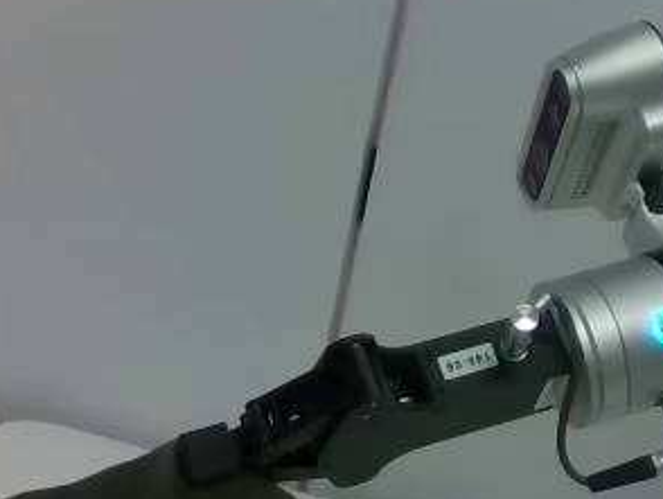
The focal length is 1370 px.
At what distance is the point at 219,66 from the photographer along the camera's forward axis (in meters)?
0.765

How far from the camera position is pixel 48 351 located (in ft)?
2.648

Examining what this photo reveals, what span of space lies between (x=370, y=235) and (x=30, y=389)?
22.7cm

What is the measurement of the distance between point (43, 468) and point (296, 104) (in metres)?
0.238

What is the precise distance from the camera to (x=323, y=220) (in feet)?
2.500

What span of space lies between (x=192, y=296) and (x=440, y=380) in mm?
321

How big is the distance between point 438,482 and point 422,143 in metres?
0.188

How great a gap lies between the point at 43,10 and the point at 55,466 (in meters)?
0.257

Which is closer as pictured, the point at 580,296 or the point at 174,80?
the point at 580,296

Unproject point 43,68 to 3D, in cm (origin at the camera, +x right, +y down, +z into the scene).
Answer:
(-16.3, -10.2, 78.9)

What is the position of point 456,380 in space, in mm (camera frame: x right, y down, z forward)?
(45, 47, 488)

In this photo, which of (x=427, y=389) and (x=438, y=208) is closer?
(x=427, y=389)

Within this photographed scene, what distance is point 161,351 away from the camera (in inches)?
31.17

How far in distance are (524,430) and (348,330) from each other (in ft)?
0.366

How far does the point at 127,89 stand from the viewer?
2.556 ft

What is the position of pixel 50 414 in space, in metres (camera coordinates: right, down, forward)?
(-0.167, 0.098, 0.811)

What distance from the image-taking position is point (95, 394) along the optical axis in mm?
804

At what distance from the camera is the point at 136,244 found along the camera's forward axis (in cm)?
78.8

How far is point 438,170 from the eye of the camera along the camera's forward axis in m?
0.745

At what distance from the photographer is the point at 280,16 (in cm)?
75.5

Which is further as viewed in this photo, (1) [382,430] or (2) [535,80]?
(2) [535,80]
